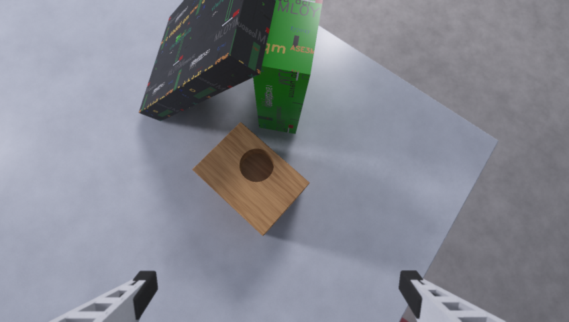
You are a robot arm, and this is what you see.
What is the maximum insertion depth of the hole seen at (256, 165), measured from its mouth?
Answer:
1.9 cm
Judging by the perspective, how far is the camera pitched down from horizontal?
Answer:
76°
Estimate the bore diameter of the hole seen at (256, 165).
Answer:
3.4 cm
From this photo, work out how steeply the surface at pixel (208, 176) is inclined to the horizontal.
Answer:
0°
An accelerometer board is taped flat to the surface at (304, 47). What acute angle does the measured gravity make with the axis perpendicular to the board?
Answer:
0°
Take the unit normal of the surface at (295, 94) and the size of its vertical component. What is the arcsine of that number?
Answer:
0°
